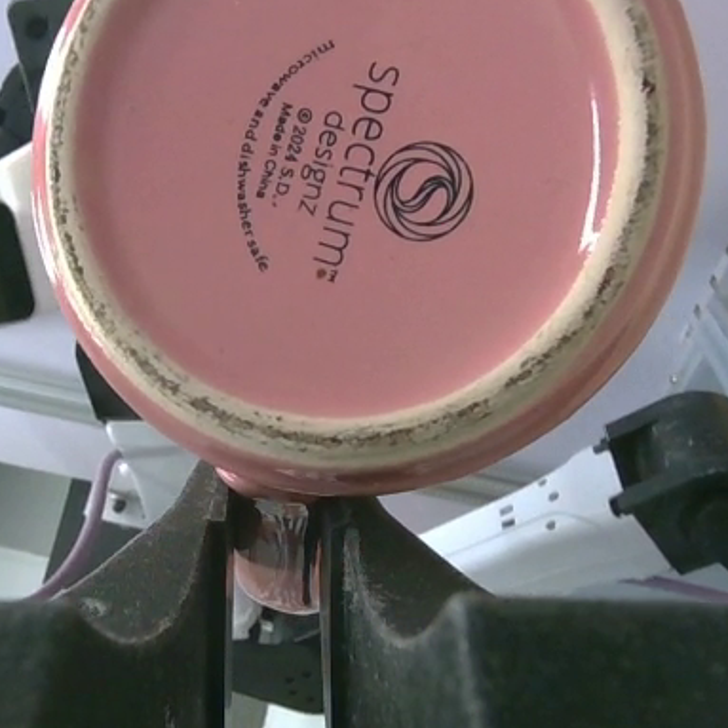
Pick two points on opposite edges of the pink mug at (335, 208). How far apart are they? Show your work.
Actual span: about 8.5 cm
Opposite edges: (35, 208), (694, 208)
Span in the image = 694 - 35 = 659 px
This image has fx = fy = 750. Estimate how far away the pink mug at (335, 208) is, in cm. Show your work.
Distance = focal length * actual span / span in the image = 750 * 8.5 / 659 = 9.7 cm
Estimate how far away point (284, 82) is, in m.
0.10
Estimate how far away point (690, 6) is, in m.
0.52
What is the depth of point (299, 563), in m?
0.12
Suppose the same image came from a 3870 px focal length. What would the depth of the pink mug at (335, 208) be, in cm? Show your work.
Distance = focal length * actual span / span in the image = 3870 * 8.5 / 659 = 49.9 cm
